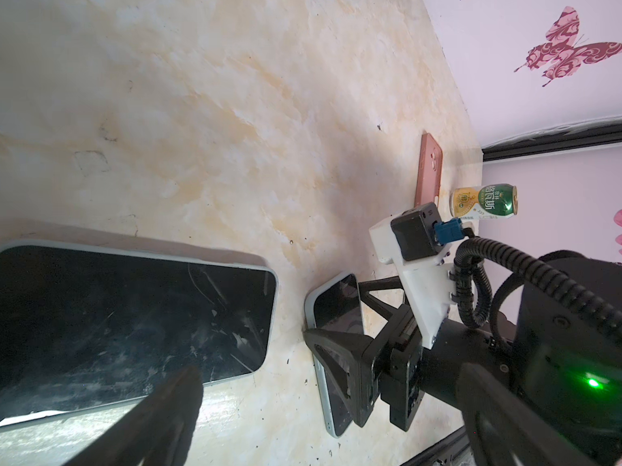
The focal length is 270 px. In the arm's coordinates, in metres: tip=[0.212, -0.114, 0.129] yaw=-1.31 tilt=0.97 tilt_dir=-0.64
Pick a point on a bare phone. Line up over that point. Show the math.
Bare phone: at (333, 307)
Going straight down, the gripper lands at: (193, 324)
Gap right in the image ~ 0.137 m
Gap up in the image ~ -0.011 m, after correcting for the viewing angle (in raw pixels, the point is above the landing spot)
Image right, in the arm's axes = (cos(yaw), sin(yaw)) = (cos(-1.31), sin(-1.31)) = (0.258, -0.966)
Image up, in the arm's axes = (-sin(yaw), cos(yaw)) = (0.966, 0.258)
Move = gap right * image right + gap up * image up = 0.137 * (0.258, -0.966) + (-0.011) * (0.966, 0.258) = (0.025, -0.135) m
Goal = tip + move = (0.212, -0.114) + (0.025, -0.135) = (0.237, -0.249) m
Length of the move = sqrt(0.025**2 + (-0.135)**2) = 0.137 m
Already lined up (within 0.02 m)? 0.137 >= 0.02, so no
